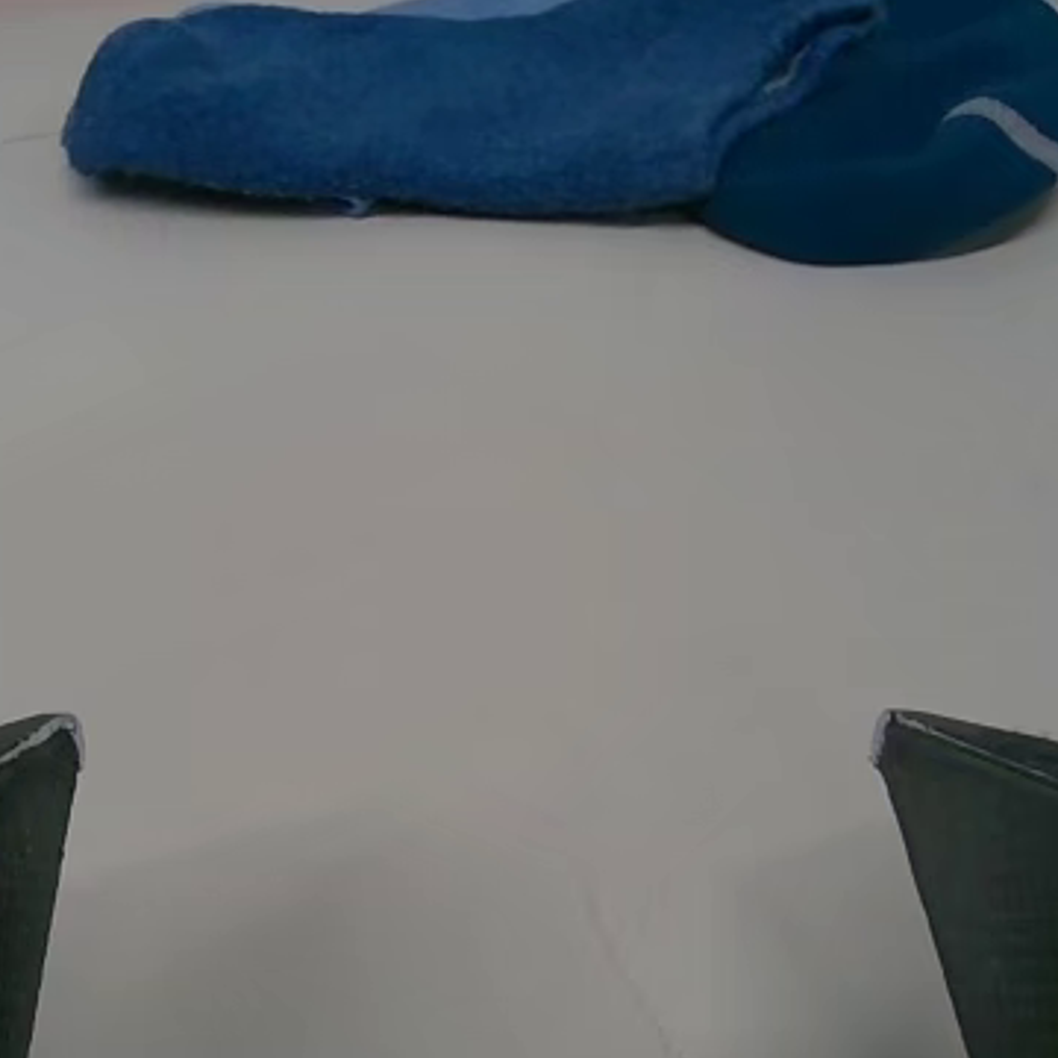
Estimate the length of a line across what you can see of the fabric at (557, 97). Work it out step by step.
True span ≈ 15.8 cm
Endpoints: (66, 146), (824, 71)
Span in the image = √((824 − 66)² + (146 − 71)²) = 762 px
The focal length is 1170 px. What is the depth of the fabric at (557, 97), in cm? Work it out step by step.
Distance from the camera = focal length × true span / span in the image = 1170 × 15.8 / 762 = 24.3 cm
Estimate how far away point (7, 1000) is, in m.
0.081
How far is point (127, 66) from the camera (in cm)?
24.8
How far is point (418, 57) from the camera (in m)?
0.261
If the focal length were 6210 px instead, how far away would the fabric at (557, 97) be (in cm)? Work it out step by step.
Distance from the camera = focal length × true span / span in the image = 6210 × 15.8 / 762 = 128.8 cm
